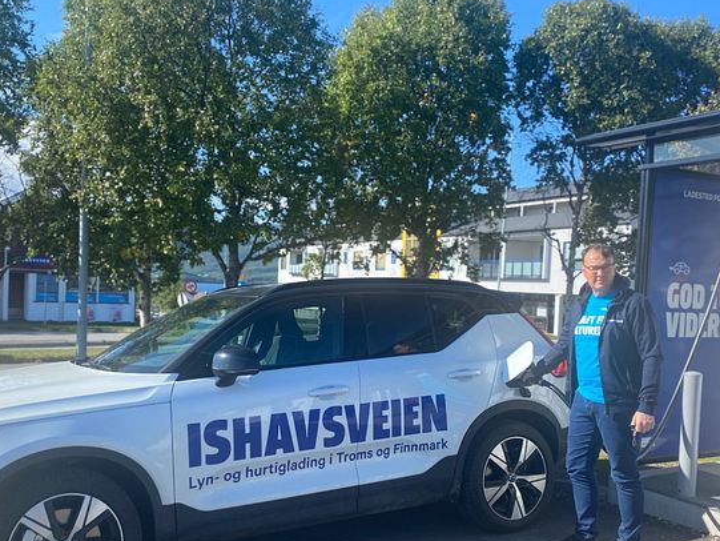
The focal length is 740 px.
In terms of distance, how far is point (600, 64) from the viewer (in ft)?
43.5

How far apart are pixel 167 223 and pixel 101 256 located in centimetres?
312

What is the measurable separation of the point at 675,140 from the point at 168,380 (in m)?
4.61

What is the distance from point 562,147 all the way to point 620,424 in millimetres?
10400

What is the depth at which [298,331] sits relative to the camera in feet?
16.0

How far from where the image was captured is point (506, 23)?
13.2 m

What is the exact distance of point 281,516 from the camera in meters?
4.47

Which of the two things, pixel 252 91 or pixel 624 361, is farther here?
pixel 252 91

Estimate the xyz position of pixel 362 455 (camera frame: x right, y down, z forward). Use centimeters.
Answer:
(2, 119, 479)

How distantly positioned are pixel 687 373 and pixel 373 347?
2.52 m

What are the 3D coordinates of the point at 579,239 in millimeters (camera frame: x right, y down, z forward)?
(4390, -627, 15034)

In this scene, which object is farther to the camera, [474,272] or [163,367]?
[474,272]

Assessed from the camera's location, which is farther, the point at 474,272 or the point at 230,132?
the point at 474,272

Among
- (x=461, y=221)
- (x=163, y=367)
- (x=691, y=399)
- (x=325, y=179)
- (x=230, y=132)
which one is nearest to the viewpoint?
(x=163, y=367)

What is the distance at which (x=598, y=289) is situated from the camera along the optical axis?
4.93 meters

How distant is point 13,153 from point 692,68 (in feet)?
38.3

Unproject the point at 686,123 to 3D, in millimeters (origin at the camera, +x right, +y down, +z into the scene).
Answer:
(2598, -1174, 6031)

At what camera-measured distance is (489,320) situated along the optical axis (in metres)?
5.67

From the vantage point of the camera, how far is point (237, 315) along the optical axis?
4.72 m

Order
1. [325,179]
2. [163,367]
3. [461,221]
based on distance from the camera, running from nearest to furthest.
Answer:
[163,367] < [325,179] < [461,221]

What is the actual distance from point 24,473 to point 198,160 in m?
6.15

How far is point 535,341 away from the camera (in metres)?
5.76

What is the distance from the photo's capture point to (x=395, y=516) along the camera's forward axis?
5.89 m
